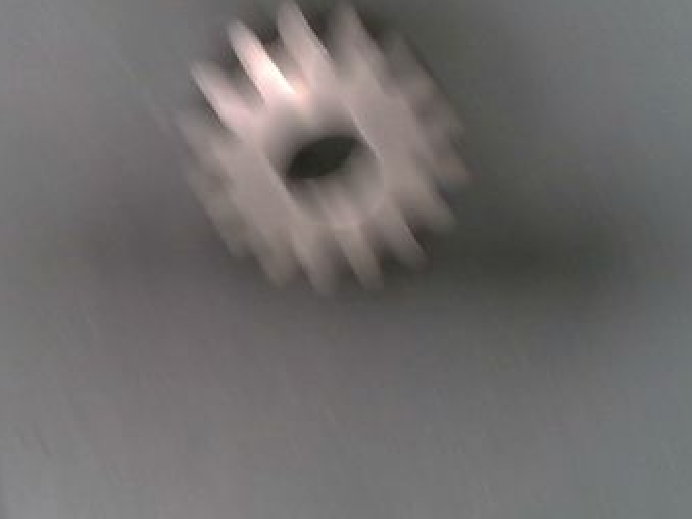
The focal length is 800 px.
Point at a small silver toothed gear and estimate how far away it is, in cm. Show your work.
Location: (346, 101)
Edges: (255, 33), (385, 257)
Size in pixels = sqrt((385 - 255)^2 + (257 - 33)^2) = 259 px
True size: about 4.8 cm
Distance = focal length * true size / size in pixels = 800 * 4.8 / 259 = 14.8 cm
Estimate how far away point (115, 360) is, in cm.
16.2
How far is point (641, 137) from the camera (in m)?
0.140
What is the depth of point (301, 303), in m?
0.155
